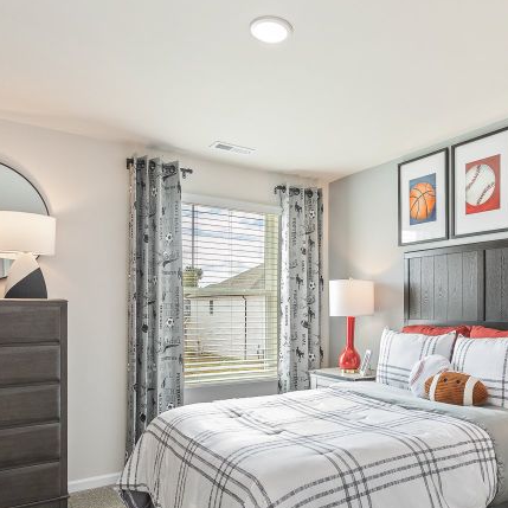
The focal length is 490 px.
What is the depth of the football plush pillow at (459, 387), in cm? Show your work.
Edge pixels: (424, 385), (488, 393)
True span ~ 34.7 cm
Span in the image = sqrt((488 - 424)**2 + (393 - 385)**2) = 64 px
Depth = focal length * true span / span in the image = 490 * 34.7 / 64 = 265.7 cm
